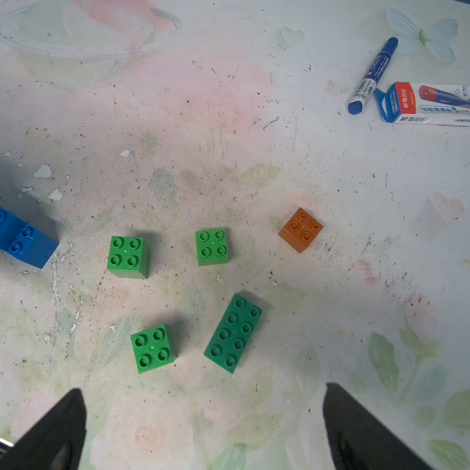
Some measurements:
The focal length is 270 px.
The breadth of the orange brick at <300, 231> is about 3.0 cm.
